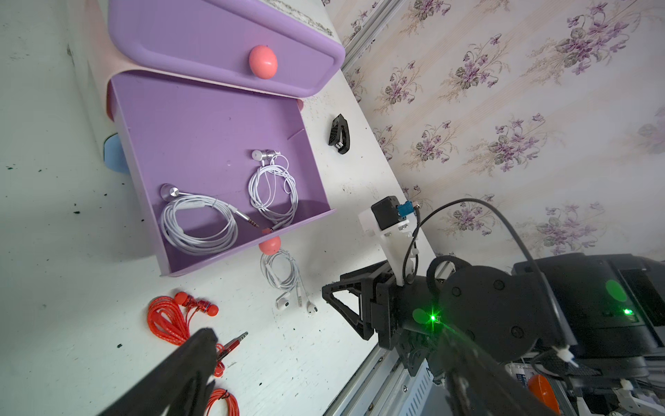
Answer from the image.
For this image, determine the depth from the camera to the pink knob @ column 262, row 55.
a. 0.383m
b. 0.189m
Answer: b. 0.189m
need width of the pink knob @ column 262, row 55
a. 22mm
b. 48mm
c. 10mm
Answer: a. 22mm
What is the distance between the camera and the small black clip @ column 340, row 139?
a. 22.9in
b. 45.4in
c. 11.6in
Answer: a. 22.9in
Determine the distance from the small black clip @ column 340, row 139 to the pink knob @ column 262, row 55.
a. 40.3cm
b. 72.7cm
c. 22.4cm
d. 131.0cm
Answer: a. 40.3cm
